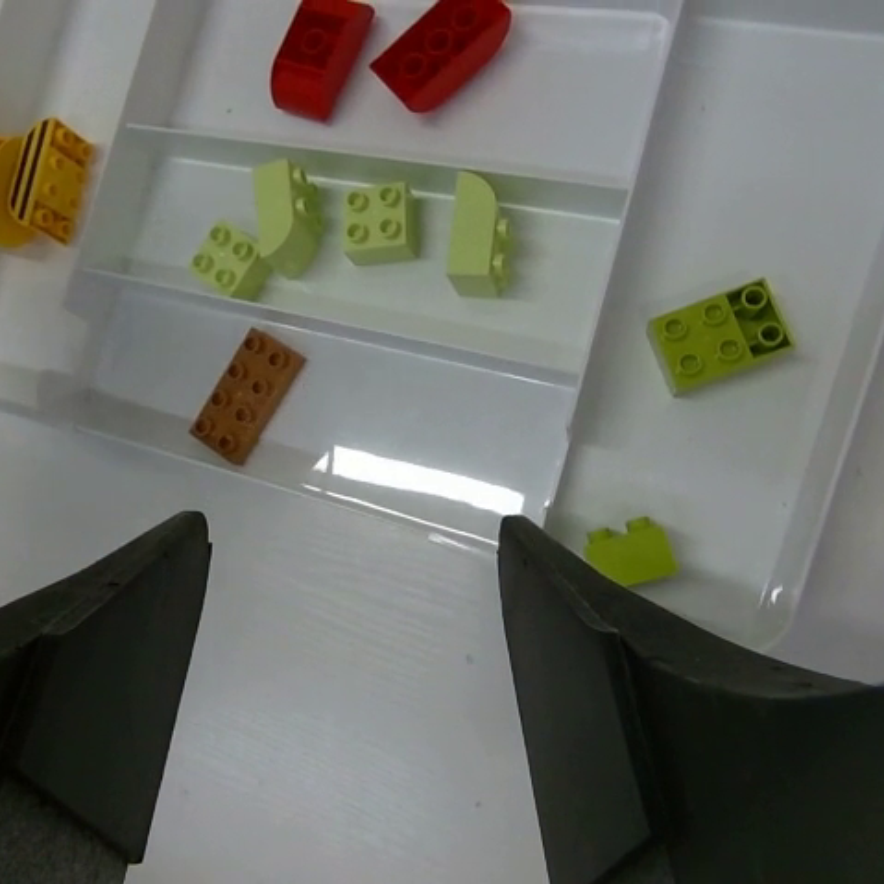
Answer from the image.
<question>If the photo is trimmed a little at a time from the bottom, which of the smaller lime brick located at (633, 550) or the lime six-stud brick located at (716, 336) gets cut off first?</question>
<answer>The smaller lime brick.</answer>
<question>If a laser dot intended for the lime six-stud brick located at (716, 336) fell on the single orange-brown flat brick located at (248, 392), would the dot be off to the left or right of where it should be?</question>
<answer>Left.</answer>
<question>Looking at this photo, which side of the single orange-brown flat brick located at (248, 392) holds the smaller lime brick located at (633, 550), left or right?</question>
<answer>Right.</answer>
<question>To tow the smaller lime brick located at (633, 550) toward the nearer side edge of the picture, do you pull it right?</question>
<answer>Yes.</answer>
